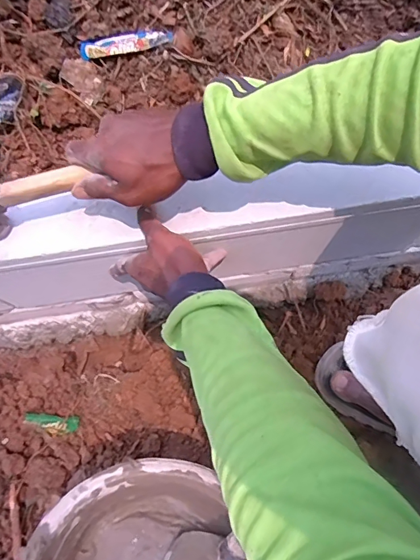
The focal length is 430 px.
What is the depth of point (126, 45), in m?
0.621
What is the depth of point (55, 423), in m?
0.593
